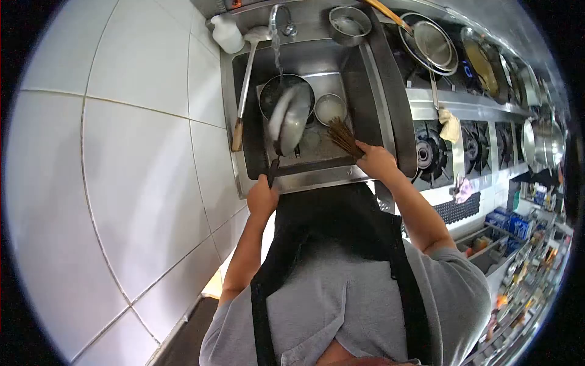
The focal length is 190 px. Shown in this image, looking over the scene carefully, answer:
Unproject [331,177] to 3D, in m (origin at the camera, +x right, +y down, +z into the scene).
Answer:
(0.133, -0.011, 0.637)

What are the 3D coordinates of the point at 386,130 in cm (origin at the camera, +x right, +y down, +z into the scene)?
(34.6, -18.4, 61.7)

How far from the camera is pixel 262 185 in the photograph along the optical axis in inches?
22.21

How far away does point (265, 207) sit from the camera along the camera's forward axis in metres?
0.527

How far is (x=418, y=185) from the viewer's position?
0.671 meters

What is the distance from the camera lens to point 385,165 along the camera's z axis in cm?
46.1

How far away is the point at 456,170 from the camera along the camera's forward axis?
2.093 feet

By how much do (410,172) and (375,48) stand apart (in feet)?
1.611

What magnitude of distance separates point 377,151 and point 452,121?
1.712ft

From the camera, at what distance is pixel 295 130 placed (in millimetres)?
738

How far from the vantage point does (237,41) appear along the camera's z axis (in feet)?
1.758

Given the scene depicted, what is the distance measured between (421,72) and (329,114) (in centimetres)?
56.6

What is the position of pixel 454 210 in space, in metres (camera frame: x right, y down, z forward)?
(1.760, 0.332, 1.450)

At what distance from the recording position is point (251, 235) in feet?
1.577

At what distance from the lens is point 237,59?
0.599 meters
